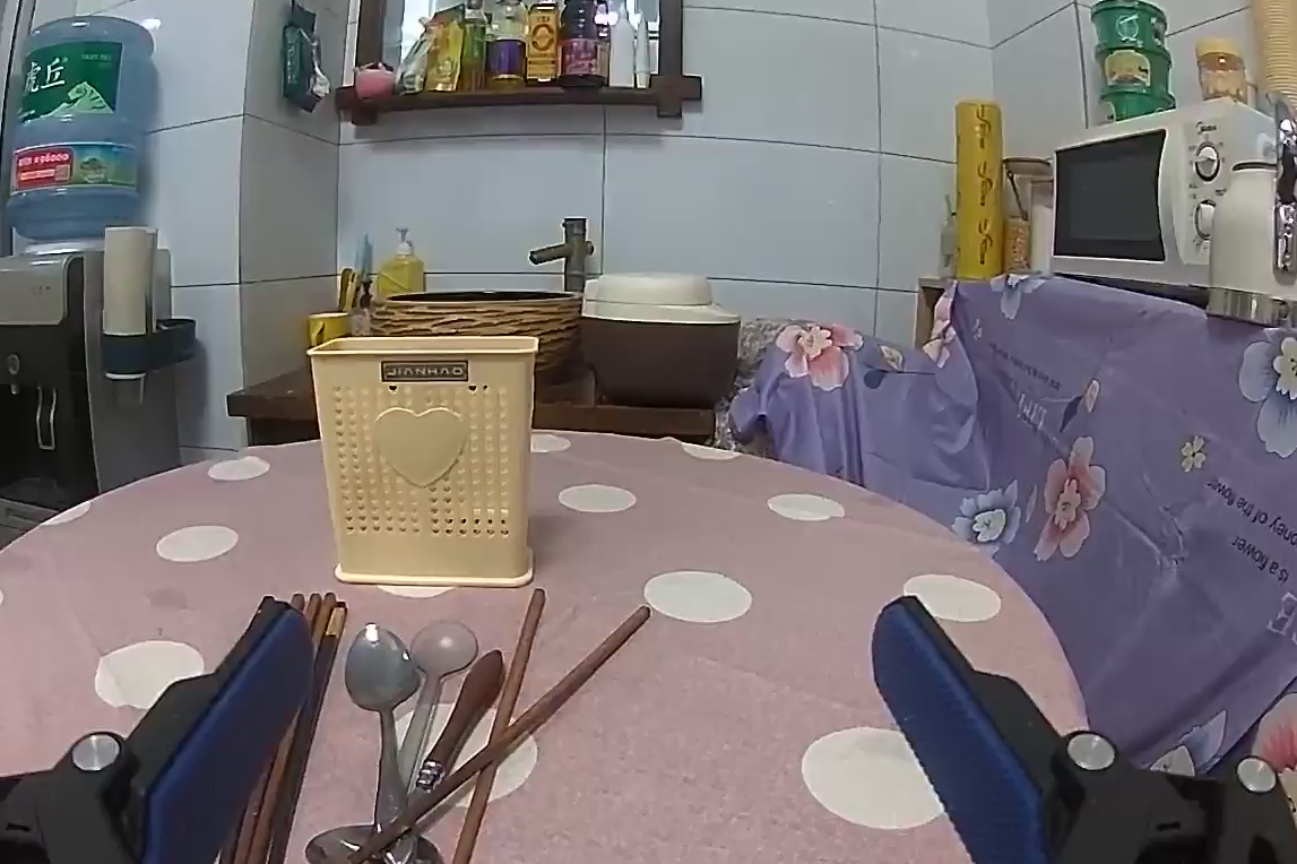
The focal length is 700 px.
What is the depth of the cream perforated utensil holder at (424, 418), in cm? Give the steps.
Physical size ≈ 13.2 cm
Opposite edges: (323, 460), (528, 460)
Apparent size = 528 - 323 = 205 px
Distance from the camera = focal length · physical size / apparent size = 700 · 13.2 / 205 = 45.1 cm
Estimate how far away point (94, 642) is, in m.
0.320
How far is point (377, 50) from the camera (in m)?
1.358
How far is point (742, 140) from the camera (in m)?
1.366
